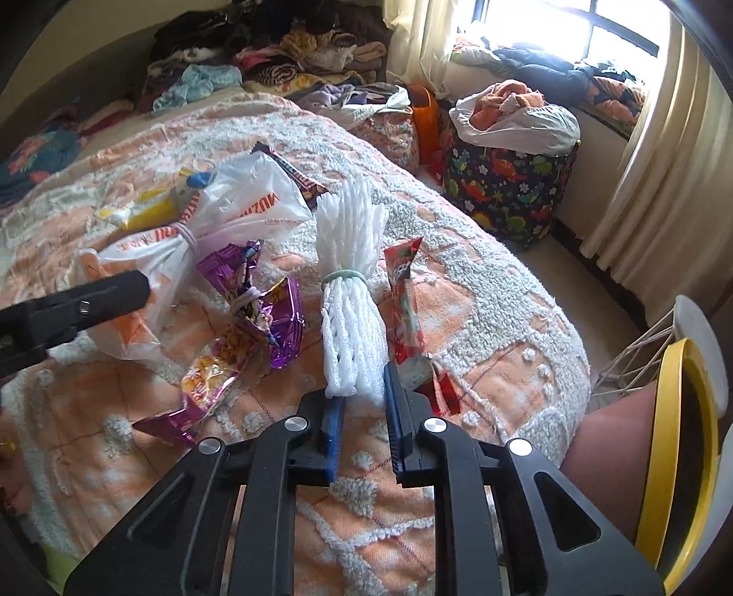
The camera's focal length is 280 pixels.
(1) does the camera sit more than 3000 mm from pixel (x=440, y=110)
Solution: Nope.
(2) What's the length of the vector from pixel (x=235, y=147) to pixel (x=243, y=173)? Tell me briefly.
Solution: The 3D distance between pixel (x=235, y=147) and pixel (x=243, y=173) comes to 219 mm.
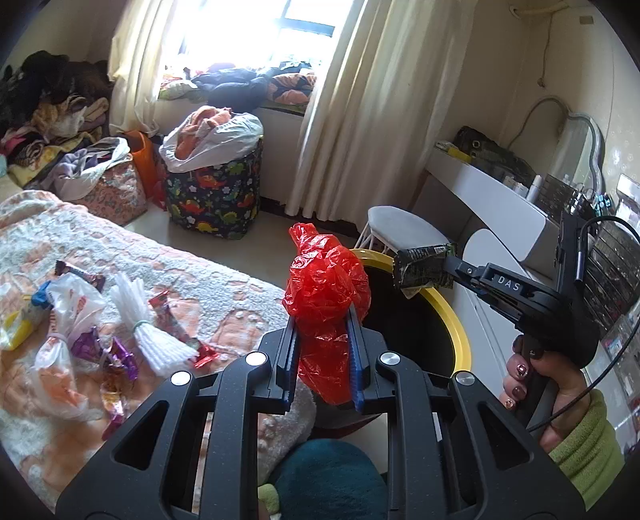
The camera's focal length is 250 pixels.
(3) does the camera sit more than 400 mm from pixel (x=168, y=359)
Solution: Nope.
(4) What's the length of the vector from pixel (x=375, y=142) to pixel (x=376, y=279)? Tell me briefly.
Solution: The 3D distance between pixel (x=375, y=142) and pixel (x=376, y=279) comes to 993 mm.
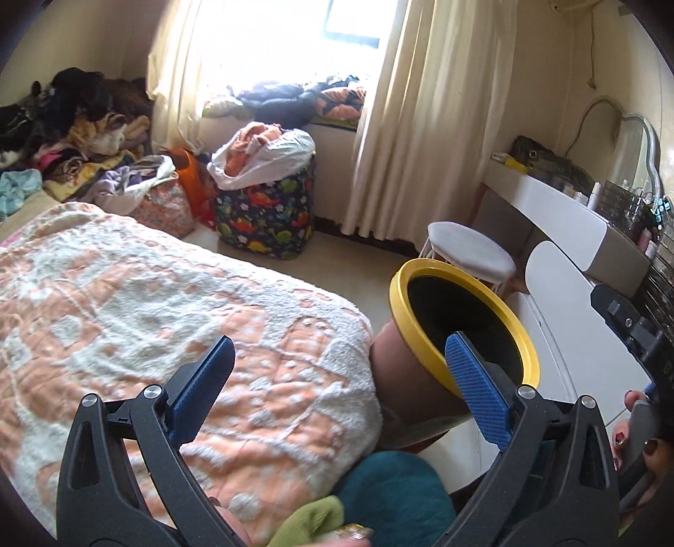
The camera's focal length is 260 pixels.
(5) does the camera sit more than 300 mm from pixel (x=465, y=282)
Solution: Yep.
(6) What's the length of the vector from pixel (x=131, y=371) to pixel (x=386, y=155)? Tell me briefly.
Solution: The 3D distance between pixel (x=131, y=371) and pixel (x=386, y=155) comes to 1246 mm.
